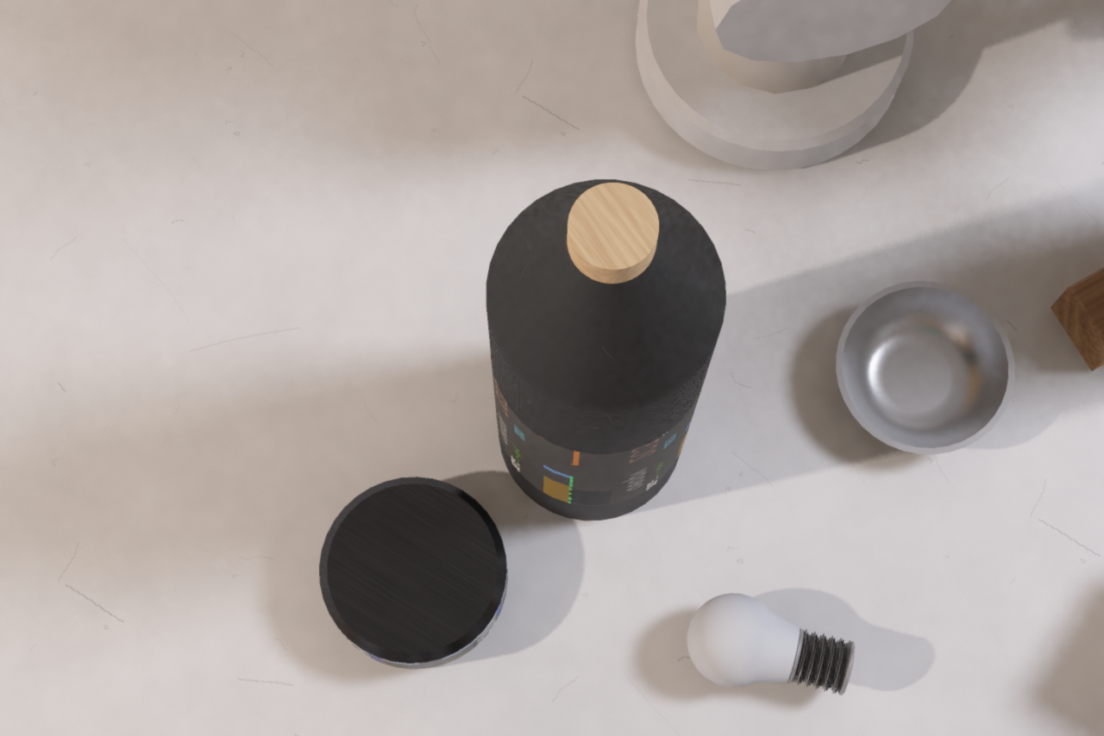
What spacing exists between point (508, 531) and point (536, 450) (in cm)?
12.4

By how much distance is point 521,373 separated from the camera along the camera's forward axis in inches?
28.83

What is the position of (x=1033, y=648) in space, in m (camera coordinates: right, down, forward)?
(0.224, 0.130, 0.942)

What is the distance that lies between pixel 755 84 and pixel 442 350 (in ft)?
0.64

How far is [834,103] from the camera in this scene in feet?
3.18

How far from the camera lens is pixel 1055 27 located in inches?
40.08

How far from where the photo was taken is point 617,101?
3.305ft

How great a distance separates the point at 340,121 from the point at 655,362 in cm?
34.2

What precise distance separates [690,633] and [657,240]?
27.8 centimetres

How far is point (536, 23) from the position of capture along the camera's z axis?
1017 millimetres

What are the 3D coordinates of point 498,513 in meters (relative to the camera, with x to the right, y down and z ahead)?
(-0.025, 0.068, 0.956)

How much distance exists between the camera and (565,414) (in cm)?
74.8

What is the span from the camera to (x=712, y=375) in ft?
3.19

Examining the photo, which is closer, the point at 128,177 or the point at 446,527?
the point at 446,527

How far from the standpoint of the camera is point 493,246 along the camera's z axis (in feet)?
3.24

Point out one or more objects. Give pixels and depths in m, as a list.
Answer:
- bowl (925, 367): 0.971 m
- can (414, 572): 0.914 m

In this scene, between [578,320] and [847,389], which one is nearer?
[578,320]

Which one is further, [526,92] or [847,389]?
[526,92]
